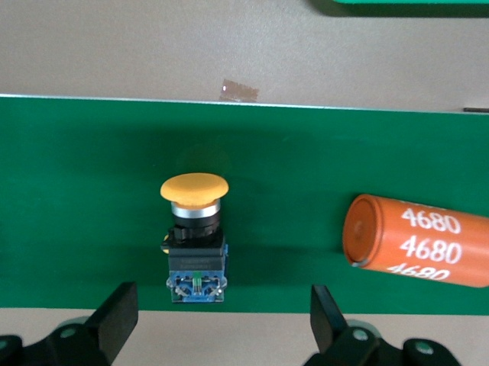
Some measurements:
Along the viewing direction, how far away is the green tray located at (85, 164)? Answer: 7.2 in.
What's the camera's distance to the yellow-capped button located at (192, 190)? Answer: 6.6 in.
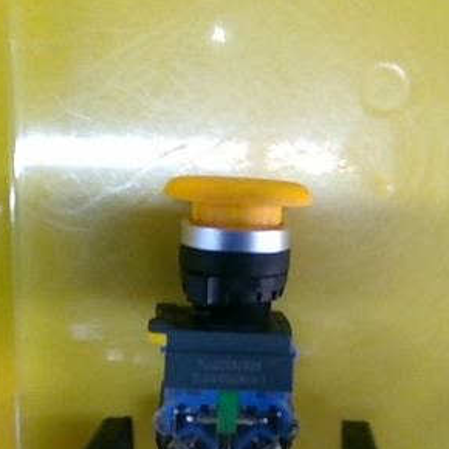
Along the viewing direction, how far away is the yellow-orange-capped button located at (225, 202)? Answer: 6.0 in.
